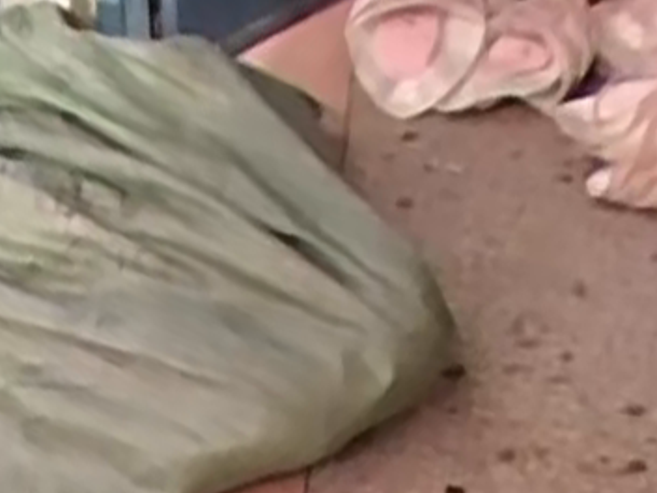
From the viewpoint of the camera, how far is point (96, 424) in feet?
4.116

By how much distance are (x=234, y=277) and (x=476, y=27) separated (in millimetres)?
827

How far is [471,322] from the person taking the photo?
5.148 ft

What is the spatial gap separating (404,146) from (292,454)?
755mm

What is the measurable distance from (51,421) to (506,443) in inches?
17.74

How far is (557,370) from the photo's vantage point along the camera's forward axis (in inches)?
59.05

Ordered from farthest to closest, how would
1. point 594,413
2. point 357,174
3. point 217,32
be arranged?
point 217,32
point 357,174
point 594,413

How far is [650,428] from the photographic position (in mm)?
1405

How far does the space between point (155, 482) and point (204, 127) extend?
0.415 m

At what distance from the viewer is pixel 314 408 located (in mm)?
1228

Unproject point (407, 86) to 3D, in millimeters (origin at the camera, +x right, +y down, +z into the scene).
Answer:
(117, -235, 2047)

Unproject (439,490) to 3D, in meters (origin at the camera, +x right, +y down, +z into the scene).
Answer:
(0.107, 0.235, 1.332)

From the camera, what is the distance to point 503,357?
4.981 feet

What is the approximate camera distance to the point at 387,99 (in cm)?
202.4

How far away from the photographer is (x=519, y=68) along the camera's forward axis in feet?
6.761

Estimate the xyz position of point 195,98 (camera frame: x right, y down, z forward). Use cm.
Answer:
(-14.3, -15.9, 149.3)

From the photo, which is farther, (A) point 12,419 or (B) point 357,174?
(B) point 357,174

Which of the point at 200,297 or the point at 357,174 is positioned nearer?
the point at 200,297

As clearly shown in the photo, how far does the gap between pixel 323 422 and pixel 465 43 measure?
3.097 ft

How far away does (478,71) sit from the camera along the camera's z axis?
201.9cm

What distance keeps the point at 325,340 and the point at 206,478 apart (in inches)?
6.48

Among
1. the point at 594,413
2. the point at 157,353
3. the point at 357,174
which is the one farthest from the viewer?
the point at 357,174
